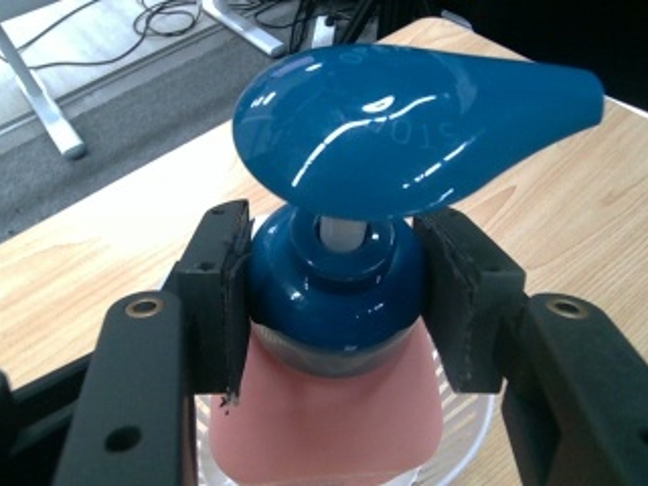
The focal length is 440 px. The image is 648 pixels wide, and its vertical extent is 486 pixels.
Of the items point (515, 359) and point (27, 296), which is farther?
point (27, 296)

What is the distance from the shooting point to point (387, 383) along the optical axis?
0.092 m

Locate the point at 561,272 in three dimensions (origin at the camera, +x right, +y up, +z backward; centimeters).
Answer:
(15.9, -2.0, -30.1)

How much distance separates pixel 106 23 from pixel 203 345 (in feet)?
6.876

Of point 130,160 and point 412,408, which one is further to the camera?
point 130,160

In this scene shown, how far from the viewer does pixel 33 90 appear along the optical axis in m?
1.378

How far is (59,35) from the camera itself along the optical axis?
170.7cm

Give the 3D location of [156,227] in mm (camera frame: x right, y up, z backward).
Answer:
(-127, 12, -329)

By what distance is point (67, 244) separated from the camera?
0.321 meters

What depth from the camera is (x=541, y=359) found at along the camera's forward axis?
0.213 feet

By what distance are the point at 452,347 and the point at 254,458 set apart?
2.03 inches

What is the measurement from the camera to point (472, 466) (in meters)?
0.233

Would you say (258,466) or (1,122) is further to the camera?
(1,122)

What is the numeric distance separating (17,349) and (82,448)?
0.291 m

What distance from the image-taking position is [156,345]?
6.2 cm

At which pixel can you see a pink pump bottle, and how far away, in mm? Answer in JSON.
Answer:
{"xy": [327, 416], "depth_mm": 92}

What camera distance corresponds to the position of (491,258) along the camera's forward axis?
0.081 meters

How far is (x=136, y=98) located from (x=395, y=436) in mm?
1606
